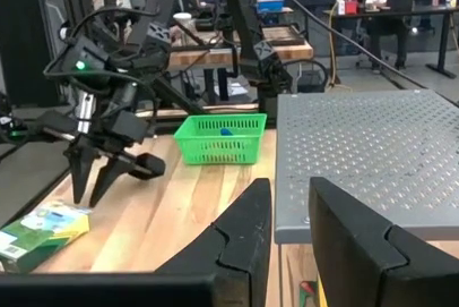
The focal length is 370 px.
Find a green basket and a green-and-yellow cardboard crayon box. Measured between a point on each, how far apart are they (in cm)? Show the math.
Green basket: pixel (209, 147), depth: about 62.1 cm
Green-and-yellow cardboard crayon box: pixel (31, 239), depth: about 42.0 cm
Gap across the image: about 20.4 cm
Depth gap = 62.1 - 42.0 = 20.1 cm
Total distance = sqrt(gap across the image^2 + depth gap^2) = sqrt(20.4^2 + 20.1^2) = 28.6 cm
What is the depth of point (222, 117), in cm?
70.9
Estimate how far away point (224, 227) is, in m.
0.074
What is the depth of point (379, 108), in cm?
45.7
